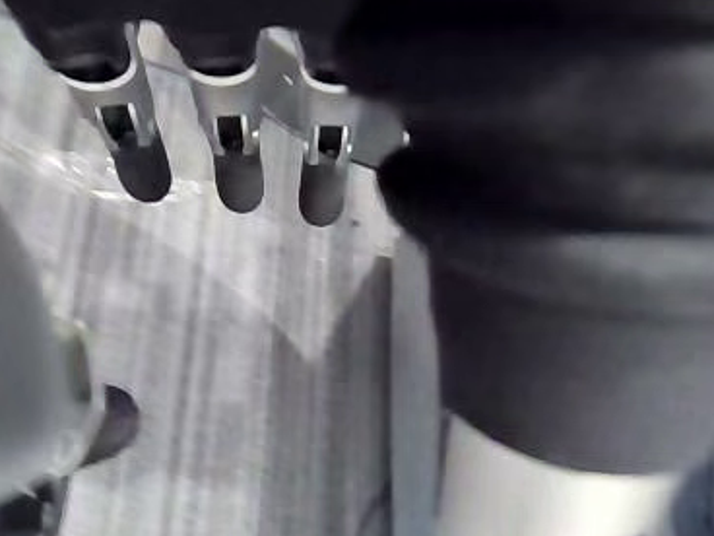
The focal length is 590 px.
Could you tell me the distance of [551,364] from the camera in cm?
7.4

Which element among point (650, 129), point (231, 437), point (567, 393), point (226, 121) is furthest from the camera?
point (231, 437)

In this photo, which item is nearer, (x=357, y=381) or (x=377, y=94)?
(x=377, y=94)

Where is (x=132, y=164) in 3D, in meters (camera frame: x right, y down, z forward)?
(-0.056, -0.026, 0.143)

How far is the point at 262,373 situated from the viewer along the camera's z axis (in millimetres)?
556

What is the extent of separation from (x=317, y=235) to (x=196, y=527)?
31.6cm

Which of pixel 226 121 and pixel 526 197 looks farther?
pixel 226 121

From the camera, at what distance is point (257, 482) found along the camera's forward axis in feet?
1.69

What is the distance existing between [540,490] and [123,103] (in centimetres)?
10.1

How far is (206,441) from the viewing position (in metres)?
0.51

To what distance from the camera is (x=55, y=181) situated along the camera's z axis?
1.718 ft

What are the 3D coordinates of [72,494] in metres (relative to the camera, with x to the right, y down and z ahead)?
(-0.228, 0.181, 0.443)

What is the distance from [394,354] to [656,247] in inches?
20.77

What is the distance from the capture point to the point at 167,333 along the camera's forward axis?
1.723 feet

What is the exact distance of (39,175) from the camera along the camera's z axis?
1.699ft

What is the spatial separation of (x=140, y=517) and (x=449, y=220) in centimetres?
48.6

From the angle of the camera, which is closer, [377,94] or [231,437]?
[377,94]

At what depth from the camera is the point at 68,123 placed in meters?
0.55

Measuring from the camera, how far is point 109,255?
52.5cm

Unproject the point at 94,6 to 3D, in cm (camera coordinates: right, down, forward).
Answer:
(-3.1, -3.1, 6.9)

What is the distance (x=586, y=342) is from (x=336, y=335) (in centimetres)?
54.5

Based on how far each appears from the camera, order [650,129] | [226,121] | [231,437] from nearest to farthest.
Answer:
[650,129] → [226,121] → [231,437]

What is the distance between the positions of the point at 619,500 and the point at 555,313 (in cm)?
3.5
